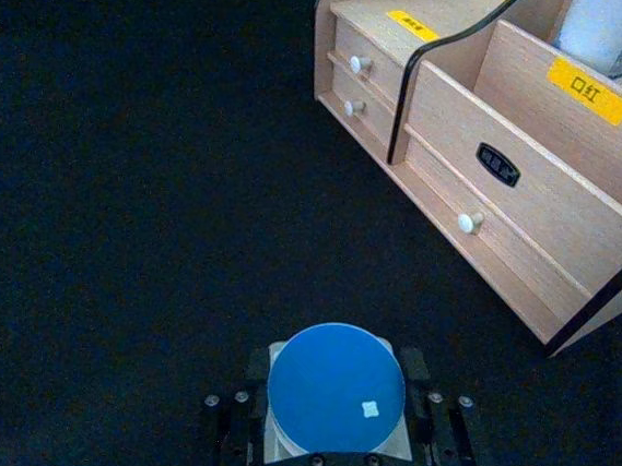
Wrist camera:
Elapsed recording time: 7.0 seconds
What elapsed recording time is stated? 7.0 seconds
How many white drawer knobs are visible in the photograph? There are three white drawer knobs visible.
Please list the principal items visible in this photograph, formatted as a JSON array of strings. ["wooden desktop organiser", "yellow labels", "white object inside the organiser", "blue round object", "black gripper", "dark surface"]
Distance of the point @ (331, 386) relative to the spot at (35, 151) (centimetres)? 30.8
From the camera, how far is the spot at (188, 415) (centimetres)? 21.1
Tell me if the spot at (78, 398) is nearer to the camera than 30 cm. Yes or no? yes
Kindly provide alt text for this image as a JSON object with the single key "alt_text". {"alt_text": "A view from above a robotic gripper with a blue round object at the bottom edge, facing a light wooden organiser on a dark surface."}
